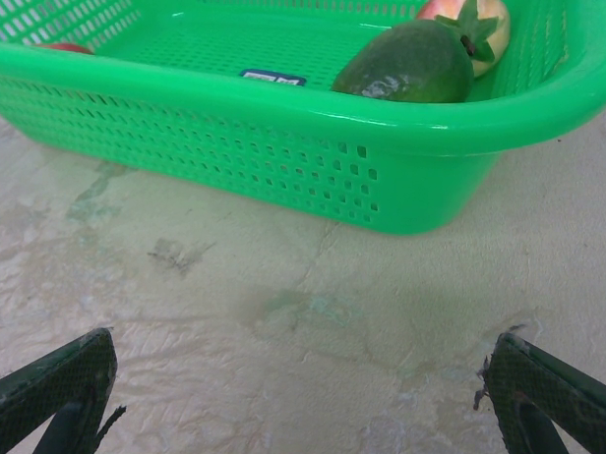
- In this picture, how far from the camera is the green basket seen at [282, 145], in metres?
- 0.148 metres.
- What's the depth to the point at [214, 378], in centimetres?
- 15.9 centimetres.
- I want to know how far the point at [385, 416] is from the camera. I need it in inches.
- 5.7 inches.
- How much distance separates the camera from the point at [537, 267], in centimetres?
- 17.5 centimetres.
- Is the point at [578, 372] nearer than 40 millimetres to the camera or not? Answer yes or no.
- No.
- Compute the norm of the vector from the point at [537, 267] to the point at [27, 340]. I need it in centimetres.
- 23.8 centimetres.
